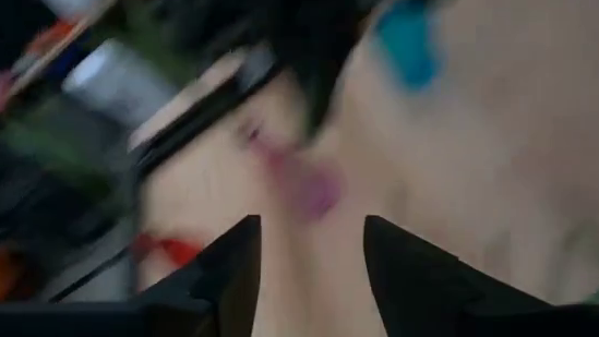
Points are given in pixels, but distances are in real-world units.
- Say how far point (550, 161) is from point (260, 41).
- 281 mm.
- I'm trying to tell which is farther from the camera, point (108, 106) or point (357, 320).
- Point (108, 106).
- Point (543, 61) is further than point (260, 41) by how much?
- 157 mm.
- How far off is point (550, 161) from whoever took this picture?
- 324 mm.
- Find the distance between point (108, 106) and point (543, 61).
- 2537 mm.
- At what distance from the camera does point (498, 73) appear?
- 398 mm.
